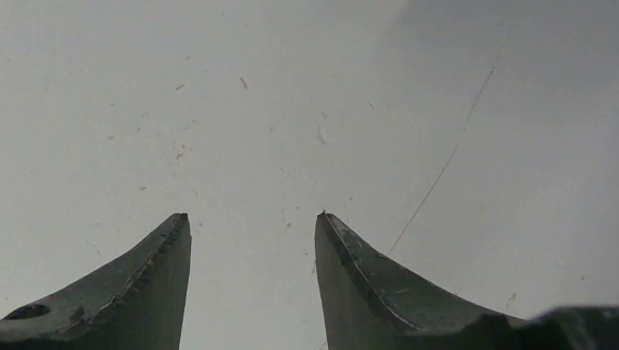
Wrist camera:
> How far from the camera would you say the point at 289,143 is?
About 267 millimetres
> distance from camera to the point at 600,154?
About 268 millimetres
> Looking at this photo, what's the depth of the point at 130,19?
About 268 millimetres
